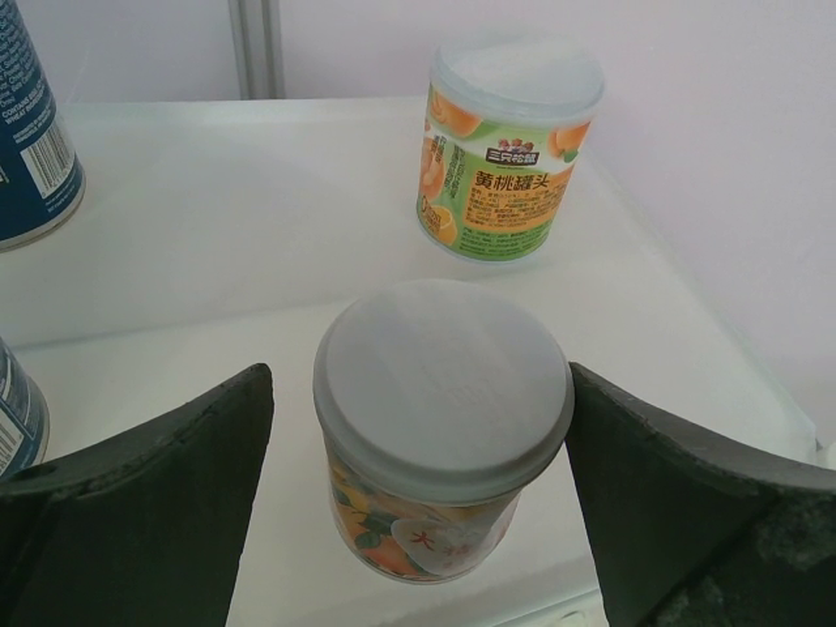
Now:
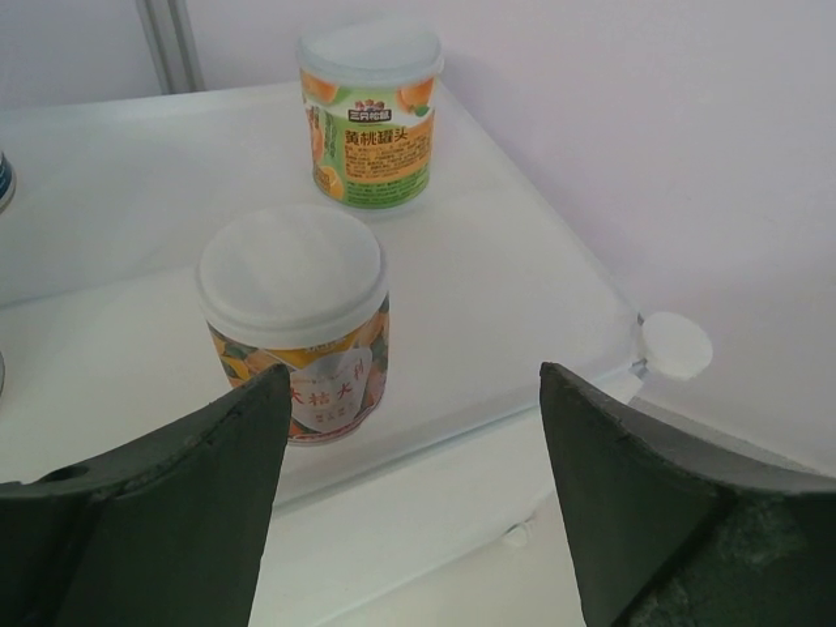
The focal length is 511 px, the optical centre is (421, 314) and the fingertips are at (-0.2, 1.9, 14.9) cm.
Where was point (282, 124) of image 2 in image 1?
[383, 146]
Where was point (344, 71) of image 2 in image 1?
[490, 100]
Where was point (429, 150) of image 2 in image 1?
[560, 200]
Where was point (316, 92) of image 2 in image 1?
[449, 121]
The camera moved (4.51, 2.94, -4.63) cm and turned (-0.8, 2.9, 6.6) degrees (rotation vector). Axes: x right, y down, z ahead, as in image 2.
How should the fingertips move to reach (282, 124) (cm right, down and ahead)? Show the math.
Match in image 1: (383, 146)
Lens distortion: small
Corrected for the turn = (383, 146) rotated by (0.8, -2.9, -6.6) degrees = (337, 144)
Shift in x = 337 − 282 = 55 px
Pixels from centre = 337 − 421 = -84 px
Depth = (focal length × move right − pixels from centre × move ahead) ÷ shift = (511 × 4.51 − (-84) × (-4.63)) ÷ 55 = (2304.61 − 388.92) ÷ 55 = 1915.69 ÷ 55 = 34.8 cm
Right of the camera = (x − centre x) × depth ÷ focal length = (282 − 421) × 34.8 ÷ 511 = -9.5 cm
Down from the camera = (y − centre y) × depth ÷ focal length = (124 − 314) × 34.8 ÷ 511 = -12.9 cm
Offset = (right, down, depth) − fingertips = (-9.5, -12.9, 34.8) − (-0.2, 1.9, 14.9) = (-9.3, -14.8, 19.9) cm
If I closed now, would that point be between the fingertips? no
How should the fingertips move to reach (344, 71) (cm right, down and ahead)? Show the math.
Match in image 1: (490, 100)
Lens distortion: small
Corrected for the turn = (490, 100) rotated by (0.8, -2.9, -6.6) degrees = (439, 87)
Shift in x = 439 − 344 = 95 px
Pixels from centre = 439 − 421 = 18 px
Depth = (focal length × move right − pixels from centre × move ahead) ÷ shift = (511 × 4.51 − 18 × (-4.63)) ÷ 95 = (2304.61 − (-83.34)) ÷ 95 = 2387.95 ÷ 95 = 25.1 cm
Right of the camera ≈ -3.9 cm
Down from the camera ≈ -12.1 cm
Offset = (right, down, depth) − fingertips = (-3.9, -12.1, 25.1) − (-0.2, 1.9, 14.9) = (-3.7, -14.0, 10.2) cm
If I closed now, would that point be between the fingertips? no
